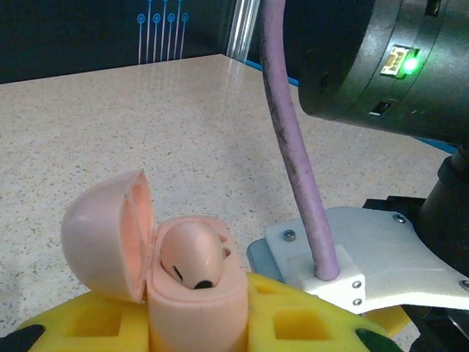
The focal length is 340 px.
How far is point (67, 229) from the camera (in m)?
0.064
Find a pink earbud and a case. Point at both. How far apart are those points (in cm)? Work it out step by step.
Pink earbud: pixel (192, 258), depth ≈ 6.2 cm
Case: pixel (198, 311), depth ≈ 5.7 cm
Gap in the image plane ≈ 0.8 cm
Depth gap = 6.2 - 5.7 = 0.5 cm
Total distance = sqrt(gap in the image plane^2 + depth gap^2) = sqrt(0.8^2 + 0.5^2) = 0.9 cm
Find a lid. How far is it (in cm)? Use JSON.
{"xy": [103, 237], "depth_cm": 5.8}
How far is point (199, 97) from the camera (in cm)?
57.4
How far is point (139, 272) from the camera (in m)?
0.064
